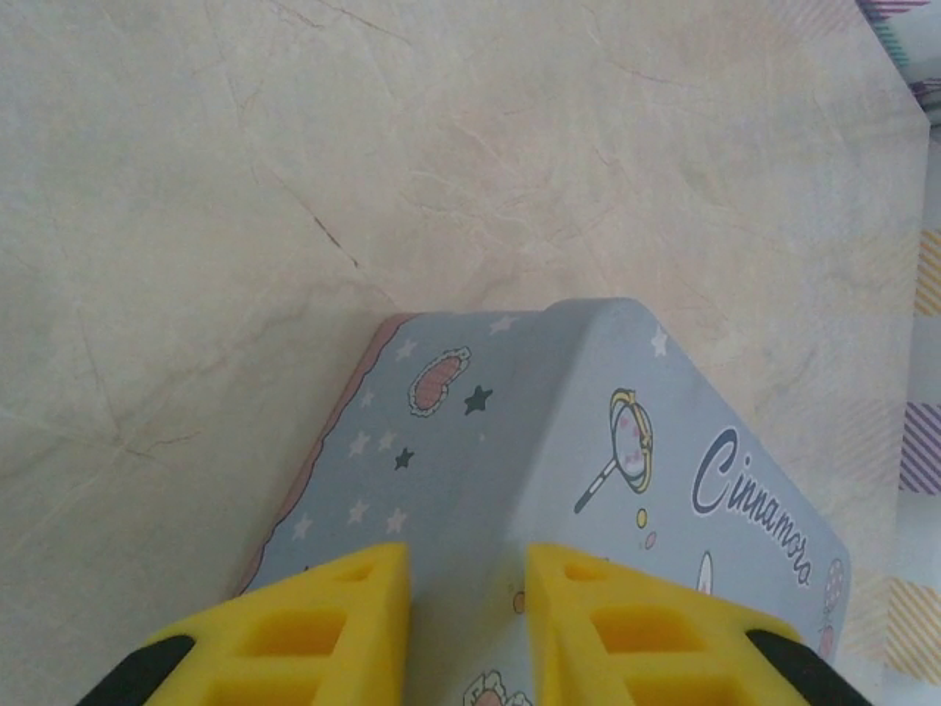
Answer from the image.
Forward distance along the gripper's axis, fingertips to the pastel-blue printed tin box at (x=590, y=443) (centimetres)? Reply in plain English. The along-axis distance from the fingertips to the pastel-blue printed tin box at (x=590, y=443) works out to 1.8 centimetres.
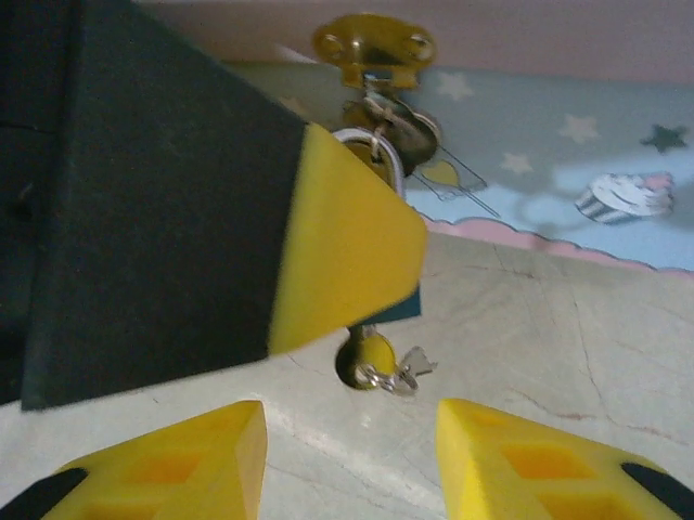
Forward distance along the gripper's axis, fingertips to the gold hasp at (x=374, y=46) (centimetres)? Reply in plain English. The along-axis distance from the fingertips to the gold hasp at (x=374, y=46) works out to 1.6 centimetres.
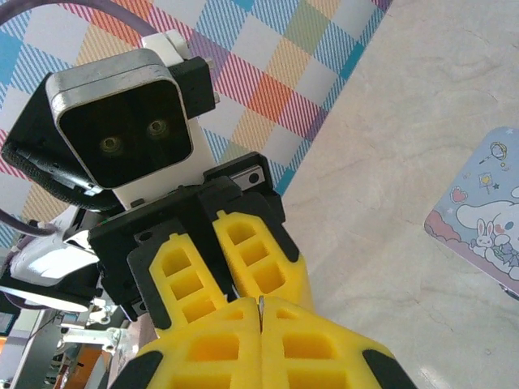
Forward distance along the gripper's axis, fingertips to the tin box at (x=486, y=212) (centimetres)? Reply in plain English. The along-axis distance from the fingertips to the tin box at (x=486, y=212) works out to 19.3 centimetres.
